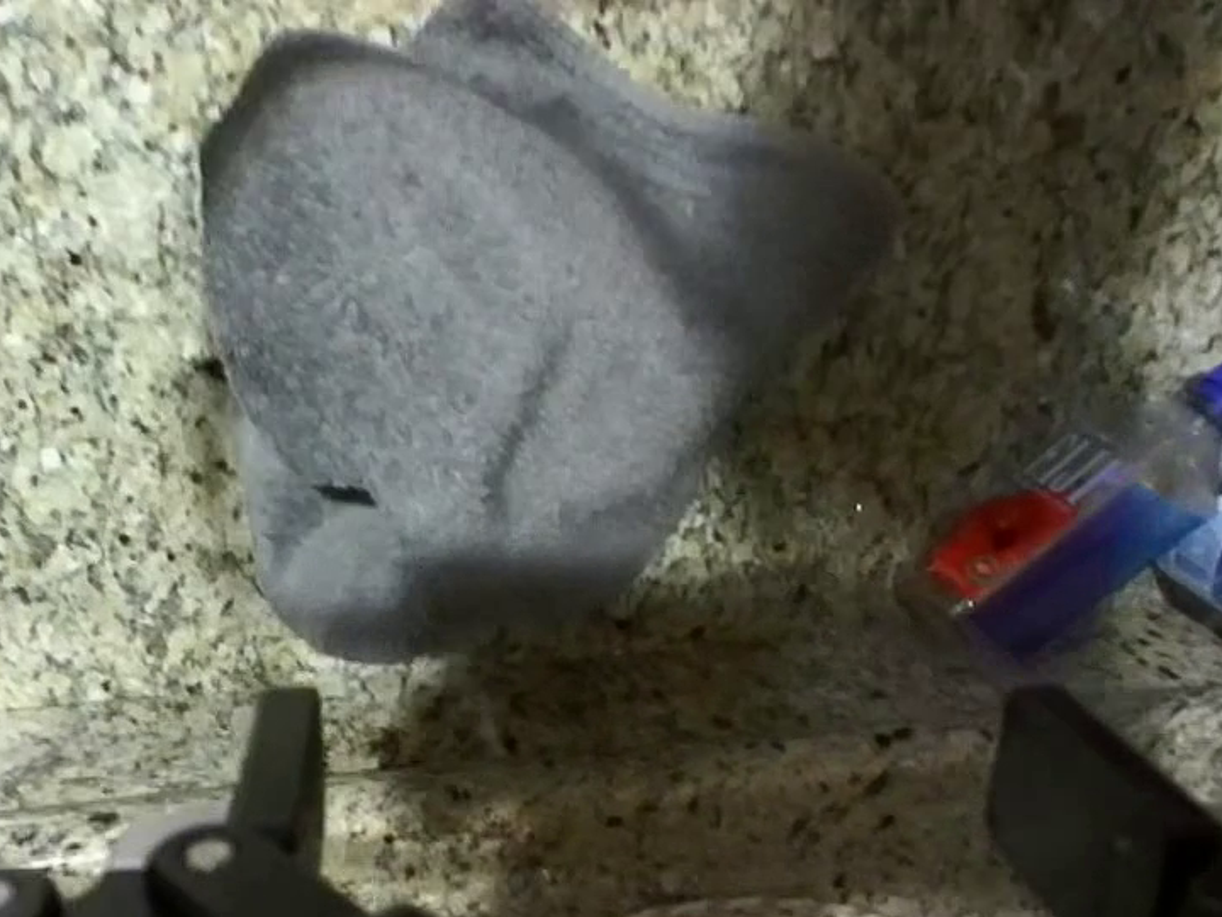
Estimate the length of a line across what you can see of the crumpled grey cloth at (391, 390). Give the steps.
Actual size ≈ 22.9 cm
Edge pixels: (256, 568), (631, 78)
Size in the image = √((631 − 256)² + (568 − 78)²) = 617 px
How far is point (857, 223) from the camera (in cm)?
43.9
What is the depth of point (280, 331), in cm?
37.6
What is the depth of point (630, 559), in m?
0.47
